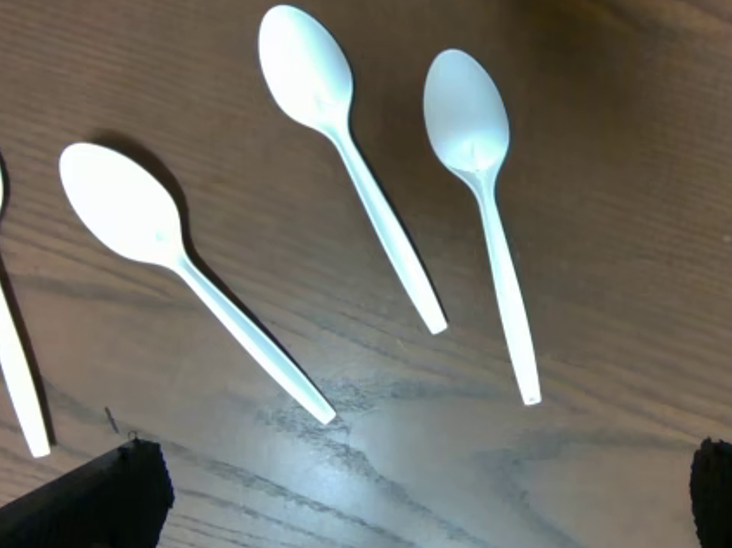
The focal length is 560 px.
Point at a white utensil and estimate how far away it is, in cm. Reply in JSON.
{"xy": [308, 80], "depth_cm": 25.6}
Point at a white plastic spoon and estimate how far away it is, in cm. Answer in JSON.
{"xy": [120, 201], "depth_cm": 25.6}
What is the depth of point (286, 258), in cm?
26.3
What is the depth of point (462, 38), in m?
0.260
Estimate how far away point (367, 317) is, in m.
0.264
